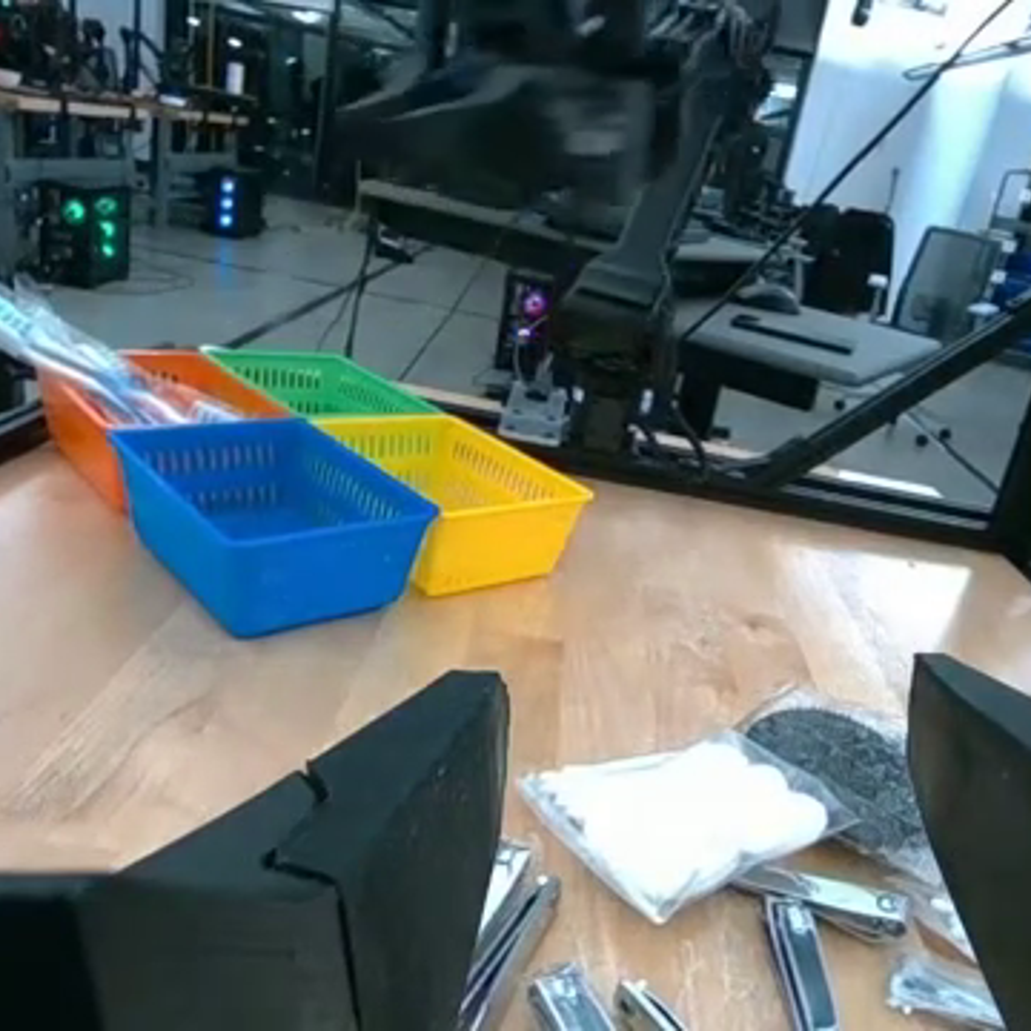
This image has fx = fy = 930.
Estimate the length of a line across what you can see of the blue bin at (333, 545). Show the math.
Real span ≈ 15.8 cm
Opposite edges: (139, 536), (436, 516)
Apparent span = √((436 - 139)² + (536 - 516)²) = 298 px
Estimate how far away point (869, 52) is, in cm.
358.7
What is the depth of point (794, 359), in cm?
118.4
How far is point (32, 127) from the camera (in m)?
4.086
